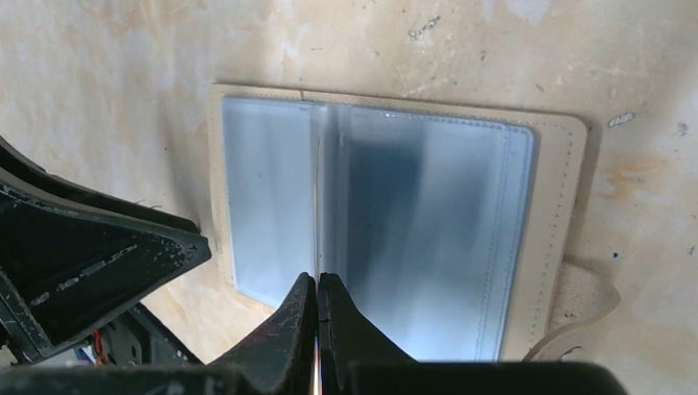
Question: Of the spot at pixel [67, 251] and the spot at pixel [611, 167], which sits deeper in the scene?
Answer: The spot at pixel [67, 251], it's more distant.

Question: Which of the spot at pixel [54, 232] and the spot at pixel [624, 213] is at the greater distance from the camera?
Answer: The spot at pixel [54, 232] is farther.

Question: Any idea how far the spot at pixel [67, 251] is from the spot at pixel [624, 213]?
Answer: 0.203 metres

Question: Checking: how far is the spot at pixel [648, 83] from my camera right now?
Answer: I'd estimate 0.112 metres.

